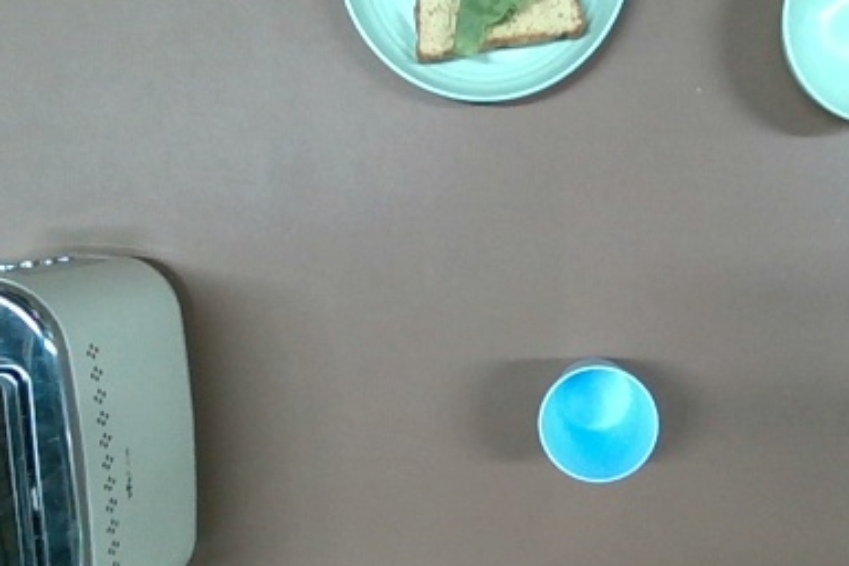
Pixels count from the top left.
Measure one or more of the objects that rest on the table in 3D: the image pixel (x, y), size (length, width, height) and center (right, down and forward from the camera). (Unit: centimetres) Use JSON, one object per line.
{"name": "blue cup", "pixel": [598, 423], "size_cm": [7.7, 7.1, 6.4], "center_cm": [12.1, 9.6, 59.2]}

